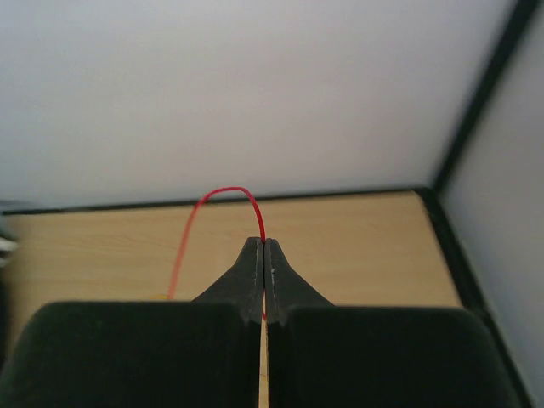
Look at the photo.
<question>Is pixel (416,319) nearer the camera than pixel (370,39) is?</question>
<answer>yes</answer>
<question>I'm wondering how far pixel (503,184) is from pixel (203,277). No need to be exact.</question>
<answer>57 cm</answer>
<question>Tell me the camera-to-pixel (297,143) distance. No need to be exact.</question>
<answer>68 cm</answer>
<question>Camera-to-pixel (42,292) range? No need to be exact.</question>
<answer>67 cm</answer>
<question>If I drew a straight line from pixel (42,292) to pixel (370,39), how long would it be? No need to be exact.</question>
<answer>77 cm</answer>
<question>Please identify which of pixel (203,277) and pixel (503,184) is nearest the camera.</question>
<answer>pixel (503,184)</answer>
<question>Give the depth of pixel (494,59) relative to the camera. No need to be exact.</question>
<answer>54 cm</answer>
